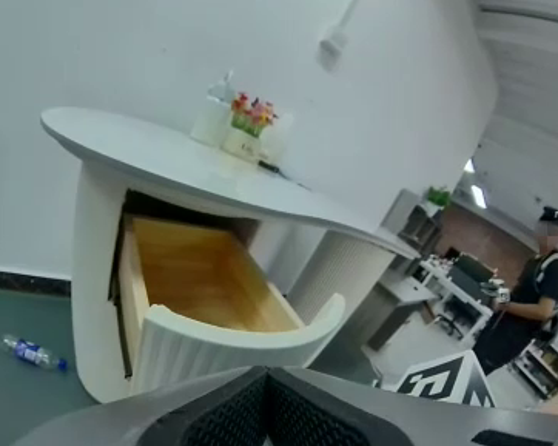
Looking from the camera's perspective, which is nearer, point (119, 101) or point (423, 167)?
point (119, 101)

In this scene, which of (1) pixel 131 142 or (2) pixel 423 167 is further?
(2) pixel 423 167

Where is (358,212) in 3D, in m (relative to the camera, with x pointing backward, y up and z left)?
(-1.355, 0.068, -0.466)

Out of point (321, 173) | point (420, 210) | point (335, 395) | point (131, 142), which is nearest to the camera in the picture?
point (335, 395)

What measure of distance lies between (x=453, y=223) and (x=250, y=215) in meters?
5.566

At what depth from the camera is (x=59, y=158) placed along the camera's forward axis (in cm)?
55.0

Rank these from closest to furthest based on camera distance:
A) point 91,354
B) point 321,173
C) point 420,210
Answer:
point 91,354, point 321,173, point 420,210

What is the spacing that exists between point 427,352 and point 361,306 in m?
1.723

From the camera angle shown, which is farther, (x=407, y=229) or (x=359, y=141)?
(x=407, y=229)

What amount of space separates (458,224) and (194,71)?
5492mm

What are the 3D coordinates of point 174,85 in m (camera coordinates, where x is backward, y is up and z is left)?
(-0.646, 0.437, 0.313)

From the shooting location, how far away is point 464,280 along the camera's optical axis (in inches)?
115.55

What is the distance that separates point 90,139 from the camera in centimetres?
21.7

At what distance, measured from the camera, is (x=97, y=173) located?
0.294m

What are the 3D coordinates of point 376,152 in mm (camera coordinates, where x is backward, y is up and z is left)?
(-1209, 385, -523)

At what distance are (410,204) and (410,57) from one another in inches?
33.54

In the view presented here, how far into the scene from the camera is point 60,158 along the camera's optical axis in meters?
0.552

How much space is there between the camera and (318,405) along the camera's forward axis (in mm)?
67

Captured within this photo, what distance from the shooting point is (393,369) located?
173.7cm

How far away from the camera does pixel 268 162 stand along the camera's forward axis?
2.781 feet

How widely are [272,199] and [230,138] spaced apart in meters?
0.433

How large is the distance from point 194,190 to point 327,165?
0.940 metres

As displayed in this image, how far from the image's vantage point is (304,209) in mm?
430
